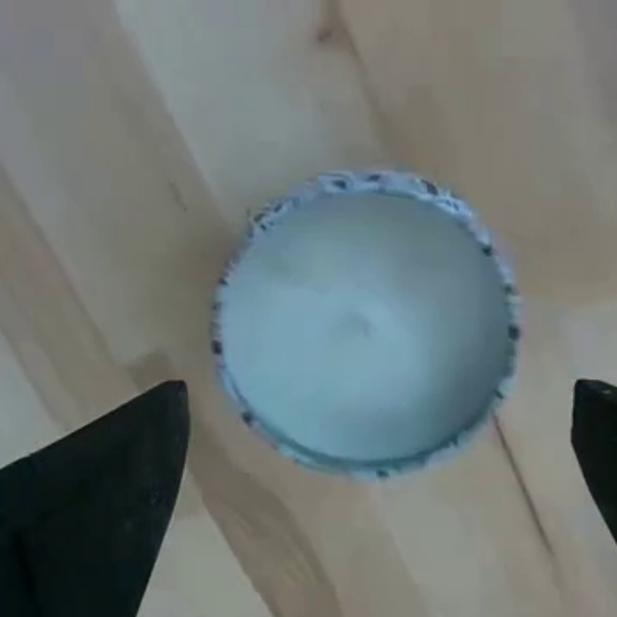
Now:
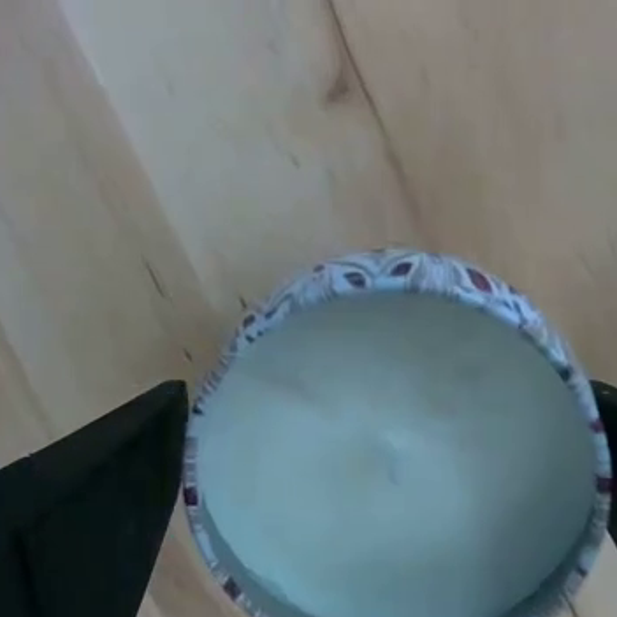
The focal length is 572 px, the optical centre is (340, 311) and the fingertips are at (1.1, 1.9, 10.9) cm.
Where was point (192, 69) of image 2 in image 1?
[208, 15]
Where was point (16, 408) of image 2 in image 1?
[54, 292]
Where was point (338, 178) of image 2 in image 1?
[324, 109]
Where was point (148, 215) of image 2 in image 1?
[171, 140]
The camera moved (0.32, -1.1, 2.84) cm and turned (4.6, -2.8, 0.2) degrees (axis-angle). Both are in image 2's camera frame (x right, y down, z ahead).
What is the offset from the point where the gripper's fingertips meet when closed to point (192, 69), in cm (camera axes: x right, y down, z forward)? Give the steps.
In image 1: (208, 15)
Lens distortion: small
Without the rotation = (208, 15) rotated by (-4.6, 2.8, -0.2) degrees = (241, 74)
Parallax in x = 241 − 192 = 49 px
Pixels from centre = 241 − 340 = -99 px
Depth = (focal length × move right − pixels from centre × move ahead) / parallax = (572 × 0.32 − (-99) × 2.84) / 49 = (183.04 − (-281.16)) / 49 = 464.2 / 49 = 9.5 cm
Right of the camera = (x − centre x) × depth / focal length = (192 − 340) × 9.5 / 572 = -2.5 cm
Down from the camera = (y − centre y) × depth / focal length = (69 − 311) × 9.5 / 572 = -4.0 cm
Offset = (right, down, depth) − fingertips = (-2.5, -4.0, 9.5) − (1.1, 1.9, 10.9) = (-3.6, -5.9, -1.4) cm
Between the fingers? no
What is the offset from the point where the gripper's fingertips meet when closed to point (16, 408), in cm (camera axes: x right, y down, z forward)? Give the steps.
In image 1: (54, 292)
Lens distortion: small
Without the rotation = (54, 292) rotated by (-4.6, 2.8, -0.2) degrees = (88, 339)
Parallax in x = 88 − 16 = 72 px
Pixels from centre = 88 − 340 = -252 px
Depth = (focal length × move right − pixels from centre × move ahead) / parallax = (572 × 0.32 − (-252) × 2.84) / 72 = (183.04 − (-715.68)) / 72 = 898.72 / 72 = 12.5 cm
Right of the camera = (x − centre x) × depth / focal length = (16 − 340) × 12.5 / 572 = -7.1 cm
Down from the camera = (y − centre y) × depth / focal length = (408 − 311) × 12.5 / 572 = 2.1 cm
Offset = (right, down, depth) − fingertips = (-7.1, 2.1, 12.5) − (1.1, 1.9, 10.9) = (-8.2, 0.2, 1.6) cm
Between the fingers? no
